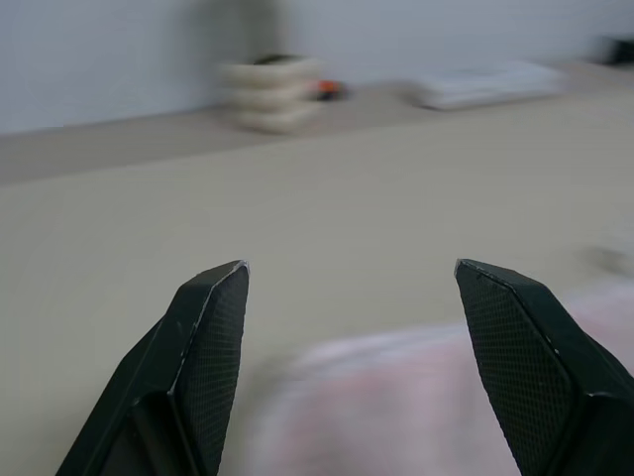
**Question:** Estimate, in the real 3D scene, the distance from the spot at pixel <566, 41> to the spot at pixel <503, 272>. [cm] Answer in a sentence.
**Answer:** Taking depth into account, the spot at pixel <566, 41> and the spot at pixel <503, 272> are 98.4 cm apart.

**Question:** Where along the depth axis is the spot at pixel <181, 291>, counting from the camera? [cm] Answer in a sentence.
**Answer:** The spot at pixel <181, 291> lies at roughly 7.7 cm from the camera.

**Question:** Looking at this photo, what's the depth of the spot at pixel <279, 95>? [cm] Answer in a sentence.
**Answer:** The spot at pixel <279, 95> appears at a camera distance of 46.6 cm.

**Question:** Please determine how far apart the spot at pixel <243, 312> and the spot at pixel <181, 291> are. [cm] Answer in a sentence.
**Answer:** Going straight from the spot at pixel <243, 312> to the spot at pixel <181, 291> covers 2.3 cm.

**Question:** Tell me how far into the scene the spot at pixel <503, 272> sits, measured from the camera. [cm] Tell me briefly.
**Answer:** The spot at pixel <503, 272> sits 8.8 cm from the camera.

